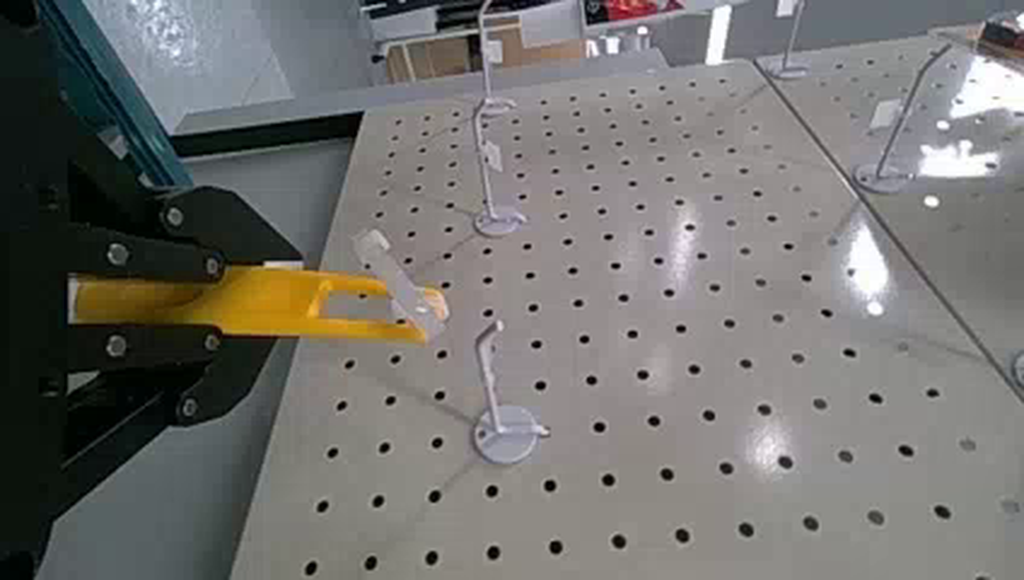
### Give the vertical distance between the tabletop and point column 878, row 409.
It's 0.0 in up.

